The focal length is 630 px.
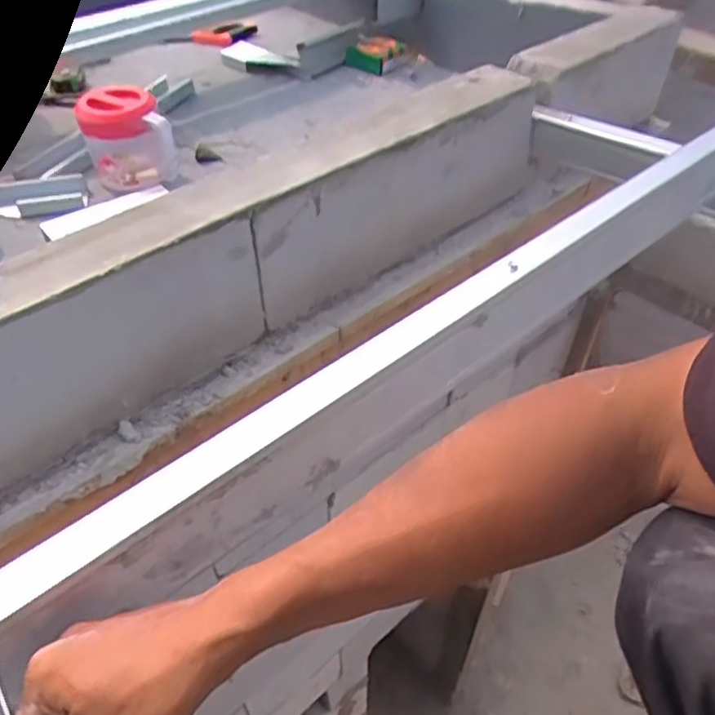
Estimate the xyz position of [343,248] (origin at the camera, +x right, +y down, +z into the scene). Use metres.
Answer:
(-0.021, -0.159, 0.923)

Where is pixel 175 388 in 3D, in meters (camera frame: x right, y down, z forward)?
(-0.229, 0.040, 0.796)

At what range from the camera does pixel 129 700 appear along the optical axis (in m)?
0.31

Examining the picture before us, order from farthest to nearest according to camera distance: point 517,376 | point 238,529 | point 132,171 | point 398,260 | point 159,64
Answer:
1. point 159,64
2. point 517,376
3. point 132,171
4. point 398,260
5. point 238,529

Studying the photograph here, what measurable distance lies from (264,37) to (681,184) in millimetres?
1598

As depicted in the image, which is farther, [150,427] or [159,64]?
[159,64]

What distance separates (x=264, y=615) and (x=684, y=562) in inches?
7.81

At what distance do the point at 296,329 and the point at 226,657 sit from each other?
619 mm

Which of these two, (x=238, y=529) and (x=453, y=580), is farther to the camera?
(x=238, y=529)

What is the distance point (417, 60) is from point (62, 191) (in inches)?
40.14

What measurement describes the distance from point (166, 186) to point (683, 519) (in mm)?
1152

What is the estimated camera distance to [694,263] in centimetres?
134.0

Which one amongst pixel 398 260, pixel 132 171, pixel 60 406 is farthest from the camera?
pixel 132 171

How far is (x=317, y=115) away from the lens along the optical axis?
4.689ft

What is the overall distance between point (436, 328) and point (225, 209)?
0.34m

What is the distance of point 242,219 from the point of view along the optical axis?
2.446 ft

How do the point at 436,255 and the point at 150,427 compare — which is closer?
the point at 150,427

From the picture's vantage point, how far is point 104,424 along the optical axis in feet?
2.45

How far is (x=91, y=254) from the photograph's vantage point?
0.67 m

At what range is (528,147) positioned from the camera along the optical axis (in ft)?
3.67

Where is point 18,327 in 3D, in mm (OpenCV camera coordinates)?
(-329, -29, 614)

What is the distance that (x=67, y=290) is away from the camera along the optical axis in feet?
2.06

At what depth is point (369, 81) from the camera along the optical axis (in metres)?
1.46
